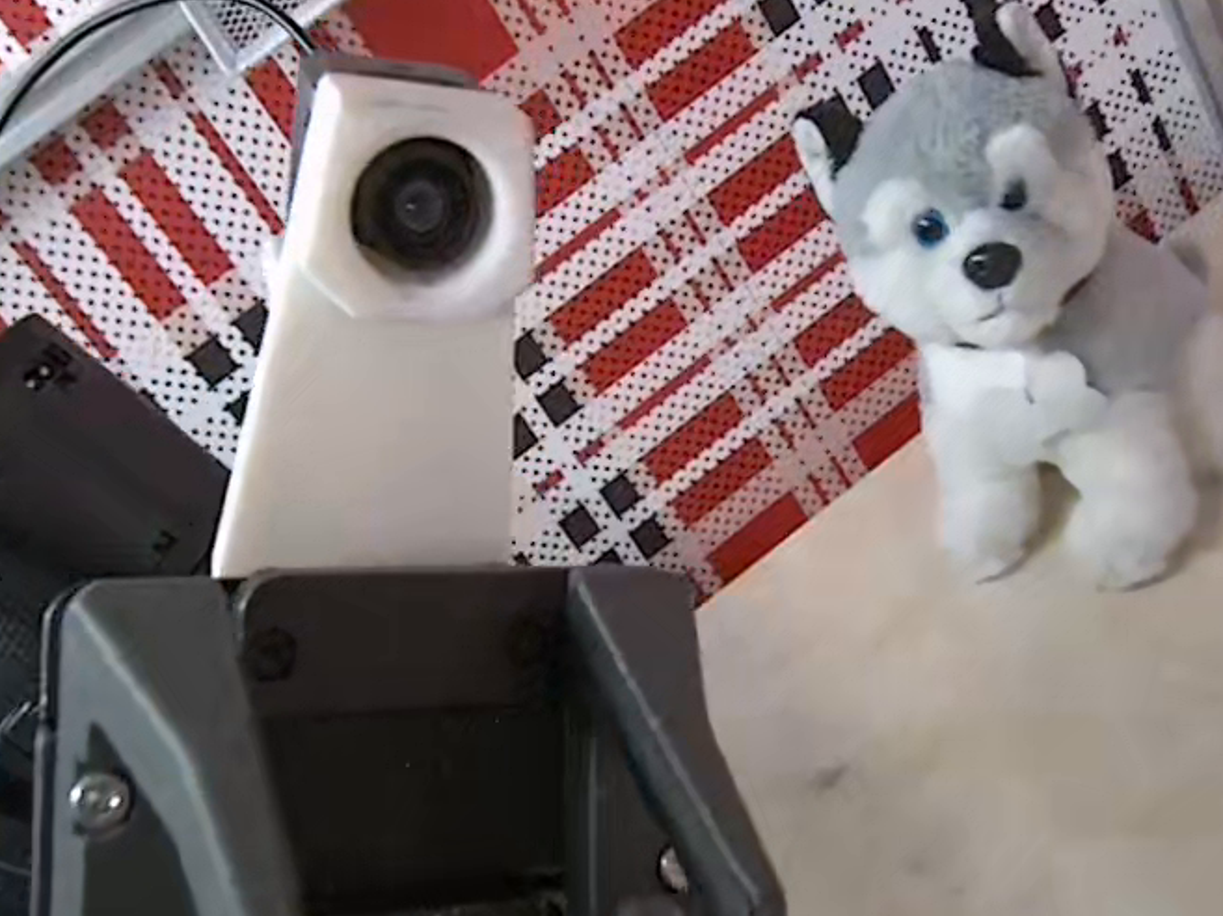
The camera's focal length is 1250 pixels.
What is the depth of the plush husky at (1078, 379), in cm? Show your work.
Actual span ≈ 22.0 cm
Opposite edges: (931, 66), (1166, 565)
Span in pixels = √((1166 - 931)² + (565 - 66)²) = 552 px
Depth = focal length · actual span / span in pixels = 1250 · 22.0 / 552 = 49.8 cm
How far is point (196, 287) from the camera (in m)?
0.681
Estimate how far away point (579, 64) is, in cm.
71.1
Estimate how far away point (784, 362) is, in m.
0.781
